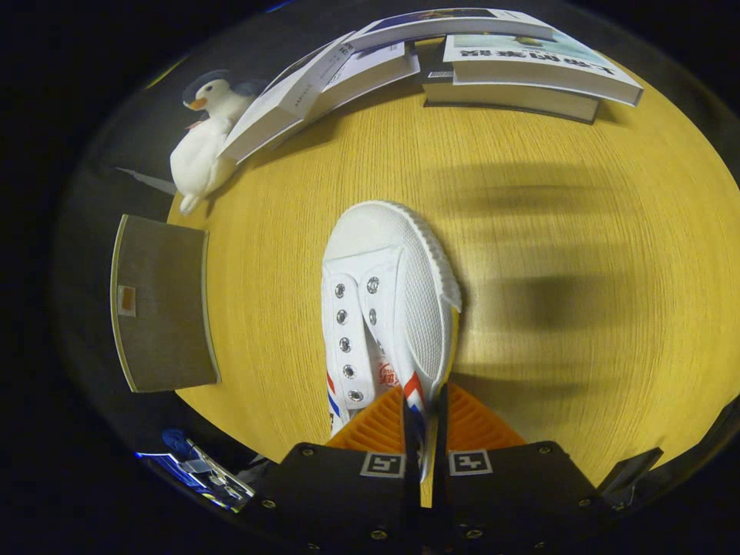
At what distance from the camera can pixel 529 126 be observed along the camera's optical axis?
0.398 ft

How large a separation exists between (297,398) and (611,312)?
0.266 meters

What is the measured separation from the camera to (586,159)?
101 millimetres

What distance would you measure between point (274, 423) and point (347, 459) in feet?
0.777

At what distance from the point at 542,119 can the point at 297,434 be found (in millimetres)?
397

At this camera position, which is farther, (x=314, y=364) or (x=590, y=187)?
(x=314, y=364)

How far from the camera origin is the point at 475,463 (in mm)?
54

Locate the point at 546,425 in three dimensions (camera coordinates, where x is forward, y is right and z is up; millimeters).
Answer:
(102, 103, -107)

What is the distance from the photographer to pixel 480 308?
0.133 meters

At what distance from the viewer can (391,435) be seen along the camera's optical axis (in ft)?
0.284

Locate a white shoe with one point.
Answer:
(388,301)

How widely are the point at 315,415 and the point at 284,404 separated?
44 millimetres

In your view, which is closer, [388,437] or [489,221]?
[388,437]

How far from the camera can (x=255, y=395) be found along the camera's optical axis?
25.2 centimetres

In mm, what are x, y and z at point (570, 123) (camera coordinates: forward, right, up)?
(105, 133, 134)

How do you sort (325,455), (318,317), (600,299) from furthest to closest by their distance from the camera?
(318,317)
(600,299)
(325,455)

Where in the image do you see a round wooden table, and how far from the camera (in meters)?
[580,370], 0.098 meters

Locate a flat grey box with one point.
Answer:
(160, 304)

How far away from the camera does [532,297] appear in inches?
4.67

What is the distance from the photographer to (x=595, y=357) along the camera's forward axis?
0.094 m

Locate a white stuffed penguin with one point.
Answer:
(203,142)
